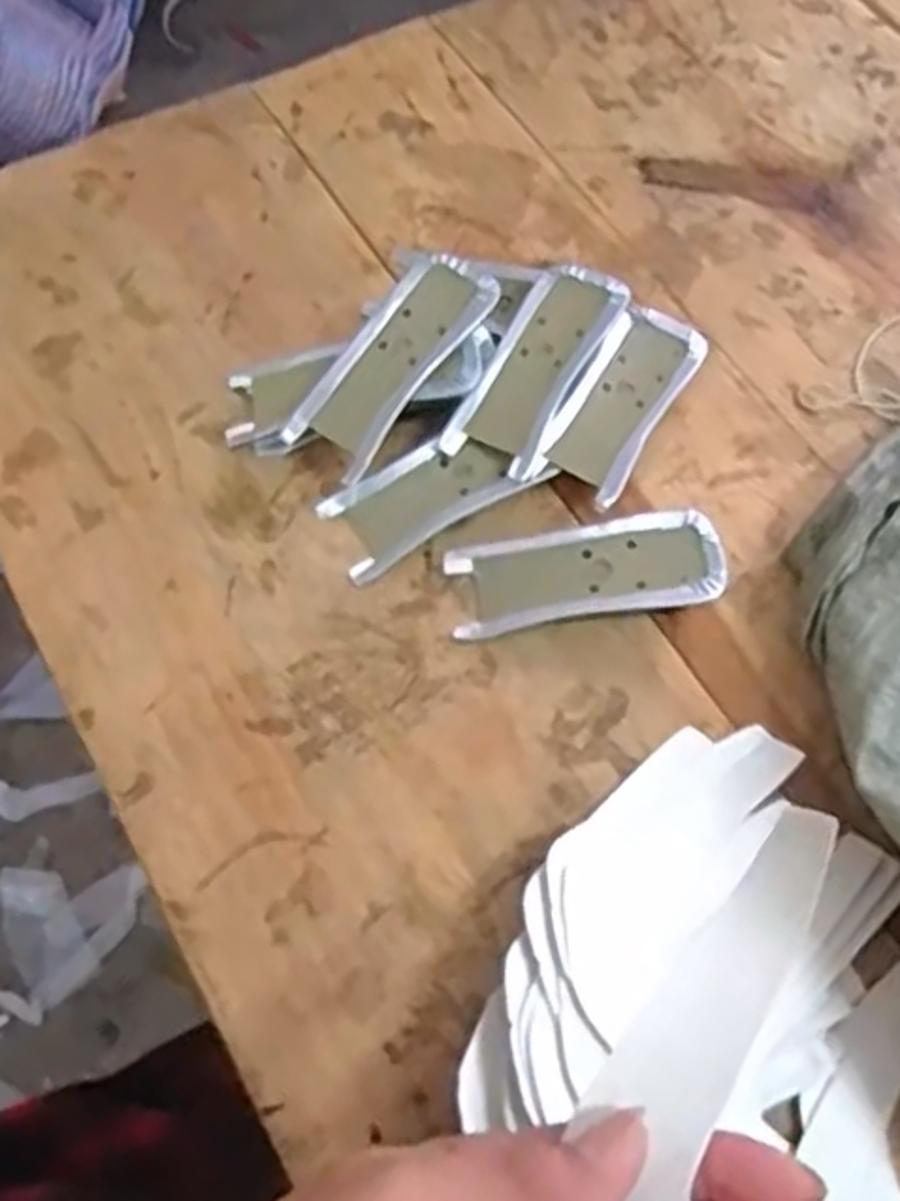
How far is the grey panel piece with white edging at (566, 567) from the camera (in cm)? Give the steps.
Opposite edges: (445, 576), (715, 533)
Actual size ~ 12.1 cm
Size in the image = sqrt((715 - 445)**2 + (576 - 533)**2) = 273 px
Focal length ~ 1120 px
Distance from the camera = focal length * actual size / size in the image = 1120 * 12.1 / 273 = 49.6 cm
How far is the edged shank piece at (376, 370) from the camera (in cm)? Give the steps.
Opposite edges: (438, 255), (287, 448)
Actual size ~ 11.3 cm
Size in the image = sqrt((438 - 287)**2 + (448 - 255)**2) = 245 px
Distance from the camera = focal length * actual size / size in the image = 1120 * 11.3 / 245 = 51.7 cm
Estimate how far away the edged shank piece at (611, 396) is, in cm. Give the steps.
Opposite edges: (672, 317), (572, 476)
Actual size ~ 8.8 cm
Size in the image = sqrt((672 - 572)**2 + (476 - 317)**2) = 188 px
Distance from the camera = focal length * actual size / size in the image = 1120 * 8.8 / 188 = 52.4 cm
